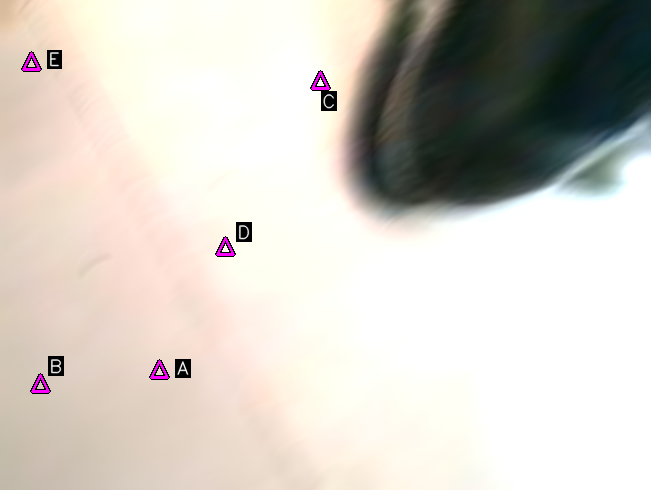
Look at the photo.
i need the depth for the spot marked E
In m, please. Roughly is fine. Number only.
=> 0.56
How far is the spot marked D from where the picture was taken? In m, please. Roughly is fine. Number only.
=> 0.57
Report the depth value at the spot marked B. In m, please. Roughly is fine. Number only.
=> 0.55
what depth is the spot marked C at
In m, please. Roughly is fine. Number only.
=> 0.58
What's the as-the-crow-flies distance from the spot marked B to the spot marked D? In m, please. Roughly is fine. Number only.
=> 0.14
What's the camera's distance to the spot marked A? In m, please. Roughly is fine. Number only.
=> 0.56
